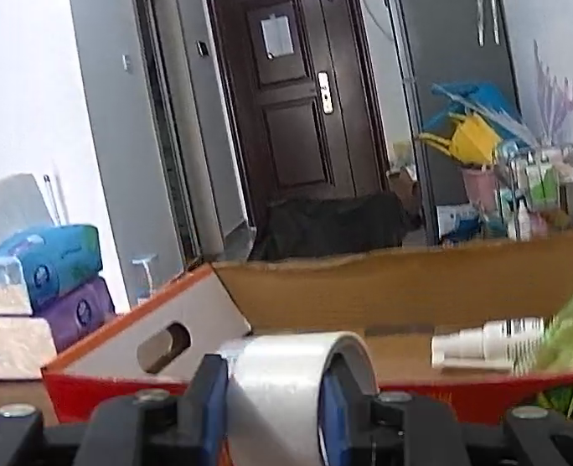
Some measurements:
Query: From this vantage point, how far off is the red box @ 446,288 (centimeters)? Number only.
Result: 48
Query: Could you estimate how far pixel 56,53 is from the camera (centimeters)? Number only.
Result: 273
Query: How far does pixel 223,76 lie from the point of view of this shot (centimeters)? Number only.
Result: 484
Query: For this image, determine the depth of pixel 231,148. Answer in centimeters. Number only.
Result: 493
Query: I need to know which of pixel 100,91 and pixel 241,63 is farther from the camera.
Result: pixel 241,63
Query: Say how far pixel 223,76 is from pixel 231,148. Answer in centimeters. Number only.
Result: 58
